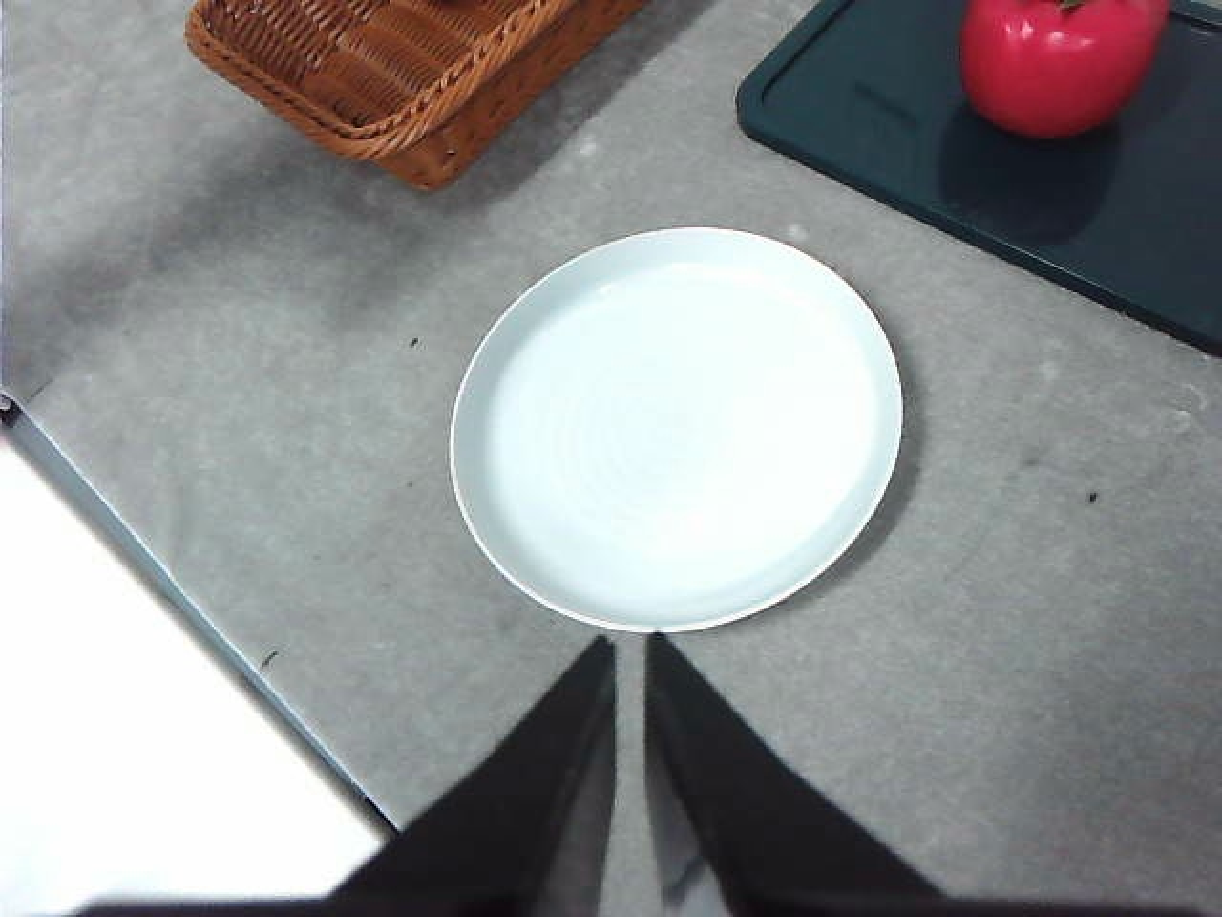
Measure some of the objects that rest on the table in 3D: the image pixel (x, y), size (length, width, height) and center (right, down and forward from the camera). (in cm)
white plate: [669, 428], [18.0, 17.9, 1.5], [2.5, -1.6, 36.2] cm

